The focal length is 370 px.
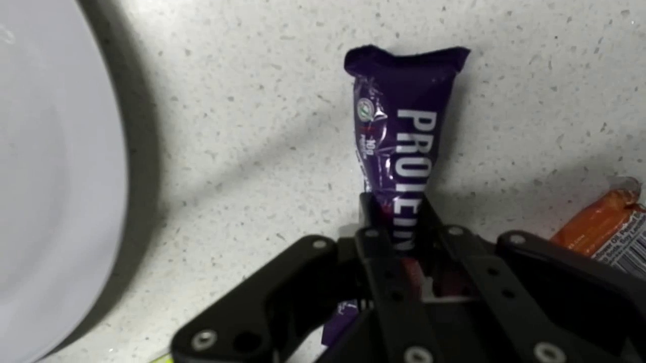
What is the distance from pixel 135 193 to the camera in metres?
0.174

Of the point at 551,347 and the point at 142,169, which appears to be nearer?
the point at 551,347

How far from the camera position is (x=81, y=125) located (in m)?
0.156

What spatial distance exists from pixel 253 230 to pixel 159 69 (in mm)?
84

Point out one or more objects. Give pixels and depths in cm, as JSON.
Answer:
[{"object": "orange-wrapped snack", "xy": [601, 221], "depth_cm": 16.8}]

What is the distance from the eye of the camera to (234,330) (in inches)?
3.31

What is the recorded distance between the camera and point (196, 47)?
0.156m

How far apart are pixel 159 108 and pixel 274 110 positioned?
1.99 inches

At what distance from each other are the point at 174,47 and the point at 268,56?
0.040 metres

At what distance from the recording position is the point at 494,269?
9.6cm

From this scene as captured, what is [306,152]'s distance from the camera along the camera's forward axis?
0.560 feet

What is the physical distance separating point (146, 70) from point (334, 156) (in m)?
0.090

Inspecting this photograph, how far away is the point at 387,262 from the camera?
0.329 ft

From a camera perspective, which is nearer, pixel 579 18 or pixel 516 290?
pixel 516 290

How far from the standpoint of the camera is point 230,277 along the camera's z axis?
0.189 m

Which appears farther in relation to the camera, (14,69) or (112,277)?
(112,277)

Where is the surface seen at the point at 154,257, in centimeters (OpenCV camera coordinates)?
(-8.6, 4.0, 18.4)

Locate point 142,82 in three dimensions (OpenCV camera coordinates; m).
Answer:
(-0.080, -0.041, 0.159)
